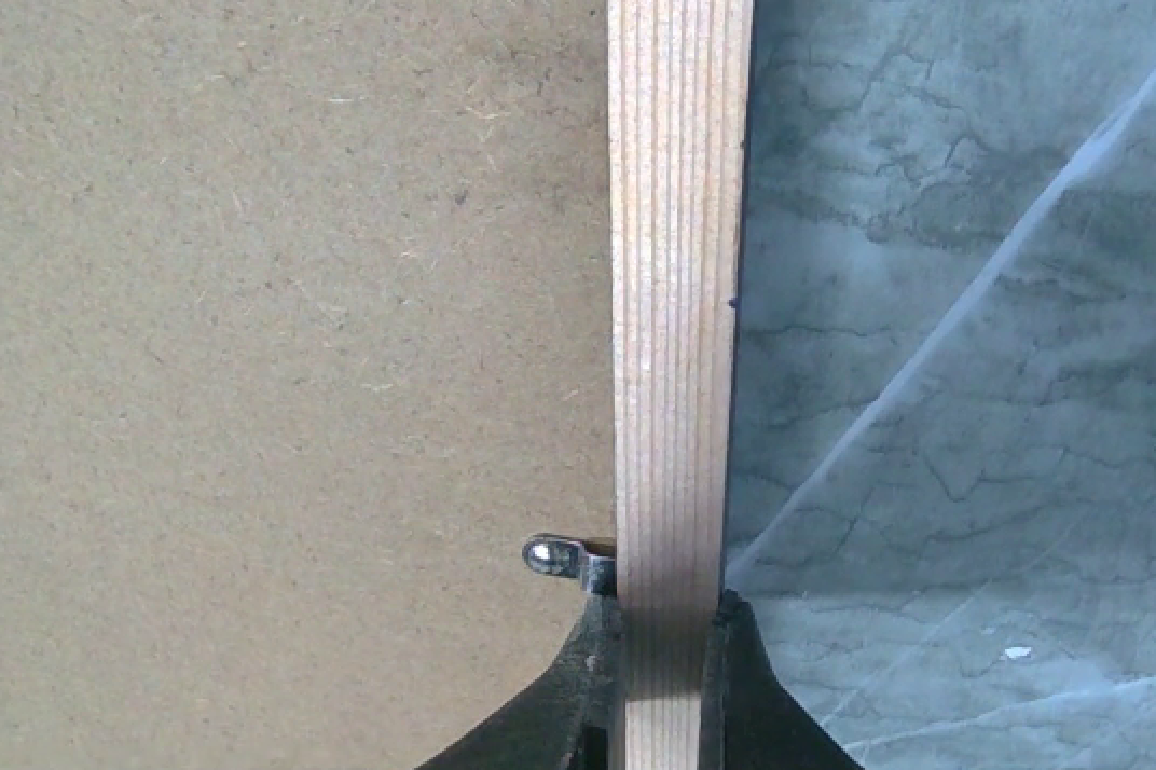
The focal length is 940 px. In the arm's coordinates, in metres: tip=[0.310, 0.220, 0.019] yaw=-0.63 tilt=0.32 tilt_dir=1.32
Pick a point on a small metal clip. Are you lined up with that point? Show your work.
Small metal clip: pixel (563, 557)
Going straight down, the gripper lands at: (682, 590)
Offset right in the picture ≈ -0.018 m
Offset up in the picture ≈ 0.009 m
Picture right, in the arm's axes = (cos(yaw), sin(yaw)) = (cos(-0.63), sin(-0.63)) = (0.808, -0.589)
Picture up, in the arm's axes = (-sin(yaw), cos(yaw)) = (0.589, 0.808)
Move = offset right * picture right + offset up * picture up = -0.018 * (0.808, -0.589) + 0.009 * (0.589, 0.808) = (-0.009, 0.018) m
Goal = tip + move = (0.310, 0.220) + (-0.009, 0.018) = (0.301, 0.238) m
Distance to move = sqrt((-0.009)^2 + 0.018^2) = 0.02012 m
Lined up (within 0.02 m)? 0.02012 >= 0.02, so no
